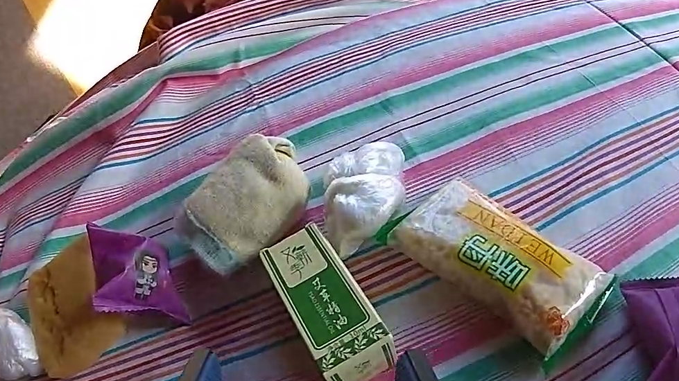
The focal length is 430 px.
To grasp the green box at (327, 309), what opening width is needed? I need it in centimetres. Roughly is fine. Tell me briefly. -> Probably around 3 centimeters.
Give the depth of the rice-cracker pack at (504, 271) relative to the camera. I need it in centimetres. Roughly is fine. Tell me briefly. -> About 16 centimeters.
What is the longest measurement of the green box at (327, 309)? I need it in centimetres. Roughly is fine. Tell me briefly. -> It's 8 centimeters long.
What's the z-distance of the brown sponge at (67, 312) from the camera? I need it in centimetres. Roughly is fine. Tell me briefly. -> About 21 centimeters from the camera.
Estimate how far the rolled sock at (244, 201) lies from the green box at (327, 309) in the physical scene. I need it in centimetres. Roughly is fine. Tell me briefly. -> Roughly 7 centimeters.
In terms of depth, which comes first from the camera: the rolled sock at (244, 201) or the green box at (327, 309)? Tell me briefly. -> I'd say the green box.
